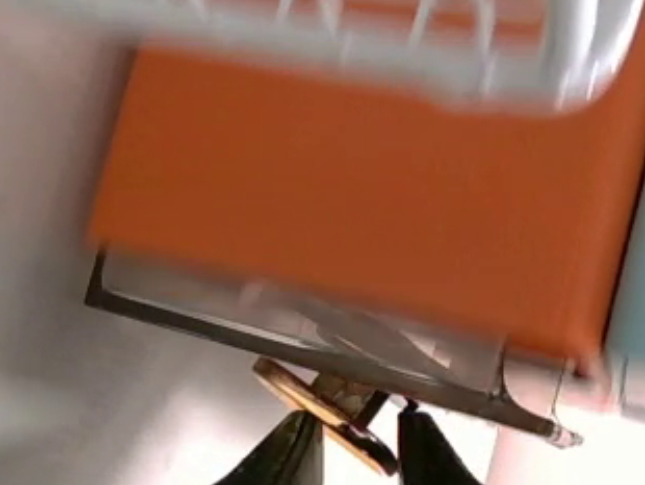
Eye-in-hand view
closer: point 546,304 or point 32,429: point 546,304
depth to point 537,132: 9.6 centimeters
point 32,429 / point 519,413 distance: 7.4 centimeters
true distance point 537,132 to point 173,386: 8.9 centimeters
